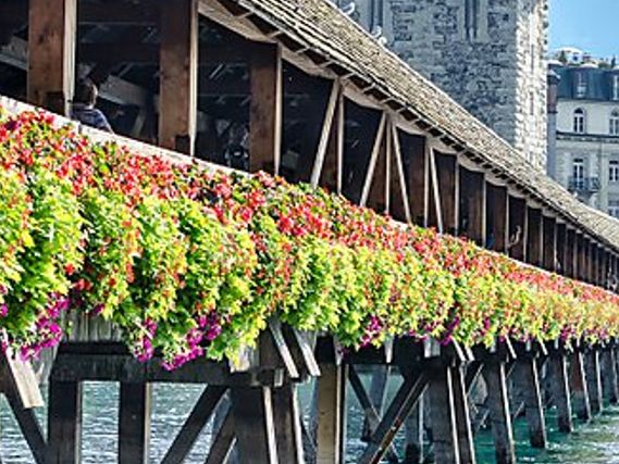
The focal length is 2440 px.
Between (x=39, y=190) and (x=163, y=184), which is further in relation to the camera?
(x=163, y=184)

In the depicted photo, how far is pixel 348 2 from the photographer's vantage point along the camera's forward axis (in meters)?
67.1

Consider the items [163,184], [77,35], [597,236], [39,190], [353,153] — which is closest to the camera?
[39,190]

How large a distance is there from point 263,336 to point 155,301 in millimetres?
4269

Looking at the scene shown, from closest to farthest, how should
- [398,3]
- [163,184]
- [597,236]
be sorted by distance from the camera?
1. [163,184]
2. [597,236]
3. [398,3]

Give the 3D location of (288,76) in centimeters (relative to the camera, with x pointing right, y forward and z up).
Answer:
(-17, 2042, 130)

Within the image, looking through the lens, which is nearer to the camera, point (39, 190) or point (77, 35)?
point (39, 190)

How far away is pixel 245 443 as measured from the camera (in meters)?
16.4

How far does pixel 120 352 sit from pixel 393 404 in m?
12.3

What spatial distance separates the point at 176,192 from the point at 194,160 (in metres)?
0.97

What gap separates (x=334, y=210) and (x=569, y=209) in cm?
2700

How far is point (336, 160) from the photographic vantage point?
19804 millimetres

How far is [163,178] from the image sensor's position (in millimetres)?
11937

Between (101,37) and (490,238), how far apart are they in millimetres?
21092

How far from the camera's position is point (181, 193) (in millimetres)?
12345

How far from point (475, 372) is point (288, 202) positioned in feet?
57.9

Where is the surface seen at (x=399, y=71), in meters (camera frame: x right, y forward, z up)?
(1.08, 29.22, 1.93)

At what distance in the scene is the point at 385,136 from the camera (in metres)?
21.8

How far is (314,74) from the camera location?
18.0 meters

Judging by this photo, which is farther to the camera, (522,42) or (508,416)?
(522,42)

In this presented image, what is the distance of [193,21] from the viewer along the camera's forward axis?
46.4ft

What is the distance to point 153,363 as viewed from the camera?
15921 mm

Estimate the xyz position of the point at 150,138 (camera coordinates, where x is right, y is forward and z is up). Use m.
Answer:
(-1.53, 23.56, 0.90)
